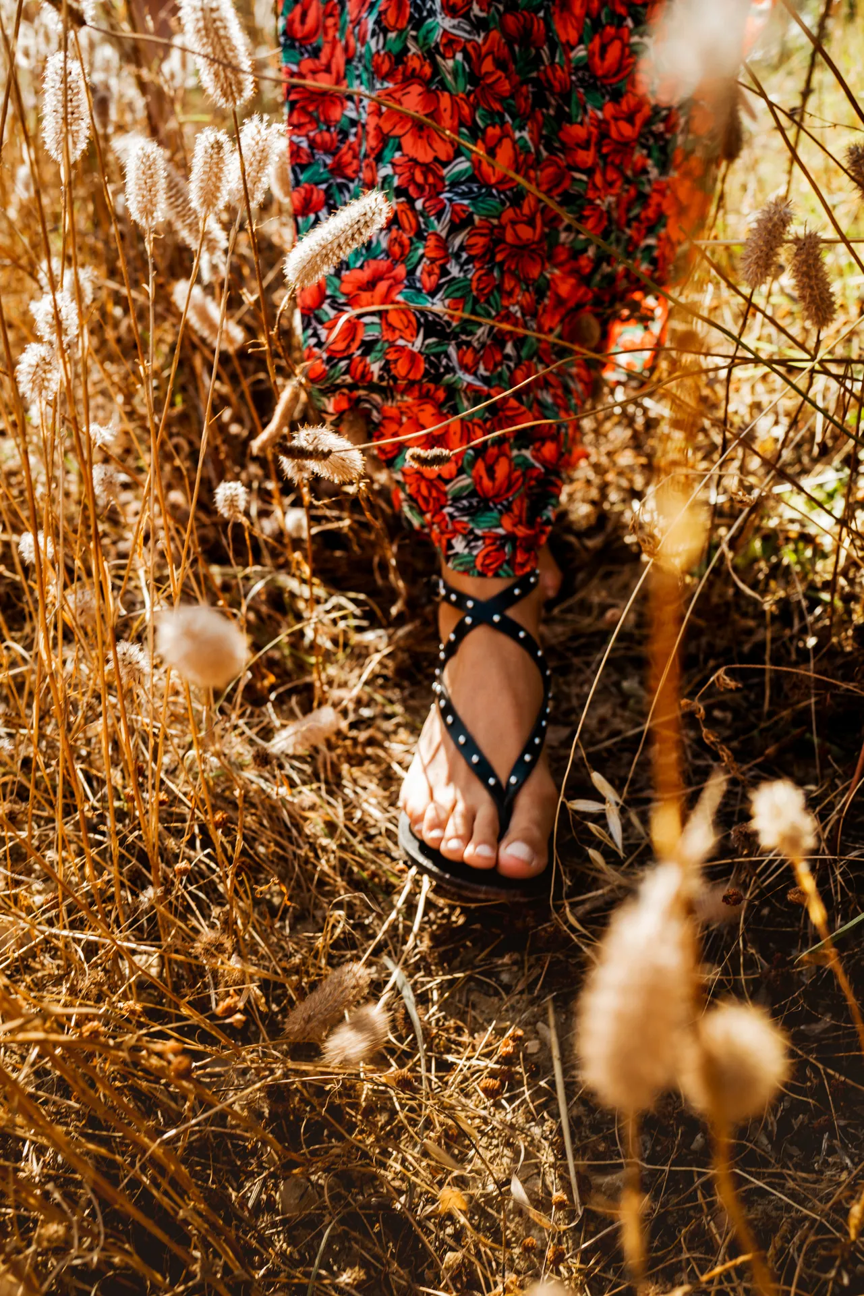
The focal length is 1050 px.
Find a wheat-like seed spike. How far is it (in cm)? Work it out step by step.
Location: (56, 108)
Opposite edges: (61, 50), (70, 161)
Apparent size = √((70 - 61)² + (161 - 50)²) = 111 px
Physical size ≈ 5.4 cm
Distance from the camera = focal length · physical size / apparent size = 1050 · 5.4 / 111 = 51.1 cm
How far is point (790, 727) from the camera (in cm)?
71.4
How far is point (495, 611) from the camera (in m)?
0.726
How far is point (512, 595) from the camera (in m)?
0.732
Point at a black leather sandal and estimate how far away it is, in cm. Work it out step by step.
Location: (477, 759)
Opposite edges: (474, 898), (495, 595)
Apparent size = √((495 - 474)² + (898 - 595)²) = 304 px
Physical size ≈ 19.9 cm
Distance from the camera = focal length · physical size / apparent size = 1050 · 19.9 / 304 = 68.7 cm
